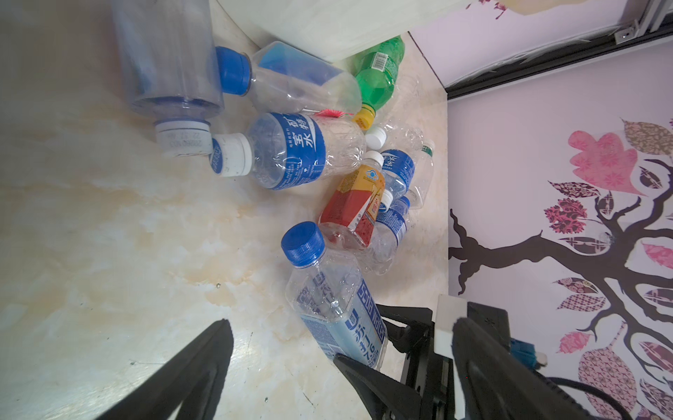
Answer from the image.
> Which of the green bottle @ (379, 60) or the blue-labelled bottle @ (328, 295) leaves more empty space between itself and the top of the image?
the blue-labelled bottle
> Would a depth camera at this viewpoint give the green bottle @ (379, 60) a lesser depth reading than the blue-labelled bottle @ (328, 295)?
no
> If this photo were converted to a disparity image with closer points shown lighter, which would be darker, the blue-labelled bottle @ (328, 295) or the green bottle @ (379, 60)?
the green bottle
